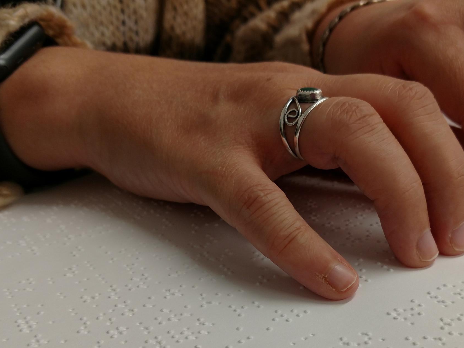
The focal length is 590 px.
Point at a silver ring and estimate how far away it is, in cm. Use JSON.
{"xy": [298, 115], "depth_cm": 17.4}
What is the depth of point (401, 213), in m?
0.164
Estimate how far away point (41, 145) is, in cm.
21.1
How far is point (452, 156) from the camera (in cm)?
17.2
